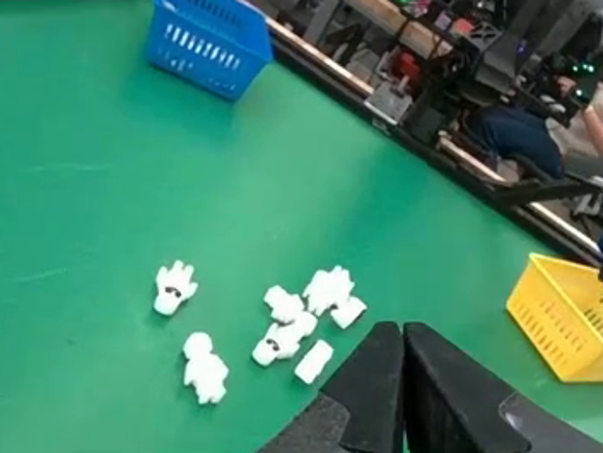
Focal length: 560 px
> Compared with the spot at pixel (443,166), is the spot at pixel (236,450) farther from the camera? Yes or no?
No
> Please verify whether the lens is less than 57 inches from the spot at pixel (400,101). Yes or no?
Yes
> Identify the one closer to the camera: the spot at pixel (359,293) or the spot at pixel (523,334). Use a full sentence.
Of the spot at pixel (359,293) and the spot at pixel (523,334), the one in front from the camera's view is the spot at pixel (359,293).
